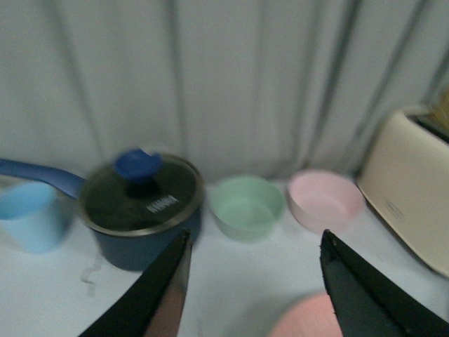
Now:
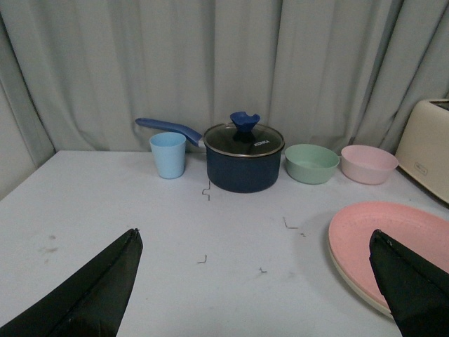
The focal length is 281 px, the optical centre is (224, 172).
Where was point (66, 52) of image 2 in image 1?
out of view
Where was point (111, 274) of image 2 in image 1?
on the gripper
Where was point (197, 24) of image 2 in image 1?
out of view
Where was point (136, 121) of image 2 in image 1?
out of view
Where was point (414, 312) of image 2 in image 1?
on the gripper
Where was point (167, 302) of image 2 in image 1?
out of view
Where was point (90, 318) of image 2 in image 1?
on the gripper
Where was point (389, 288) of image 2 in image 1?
on the gripper
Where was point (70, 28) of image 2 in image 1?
out of view
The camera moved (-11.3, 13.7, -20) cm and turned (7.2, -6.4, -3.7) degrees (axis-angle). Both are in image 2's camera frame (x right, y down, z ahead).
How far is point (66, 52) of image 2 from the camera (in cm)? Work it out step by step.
In image 1: out of view, so can't triangulate
Estimated depth: about 56.8 cm
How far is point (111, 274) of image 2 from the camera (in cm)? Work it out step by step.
In image 1: it moves with the camera, so can't triangulate
Estimated depth: about 7.9 cm
